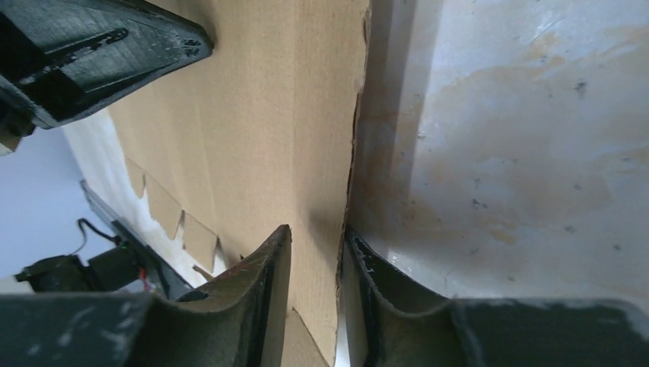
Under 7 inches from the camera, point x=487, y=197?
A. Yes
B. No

A. Yes

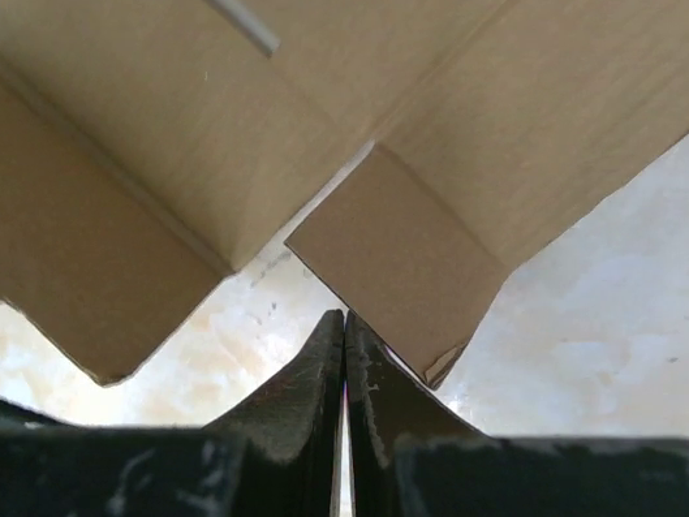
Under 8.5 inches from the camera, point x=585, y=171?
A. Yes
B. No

A. Yes

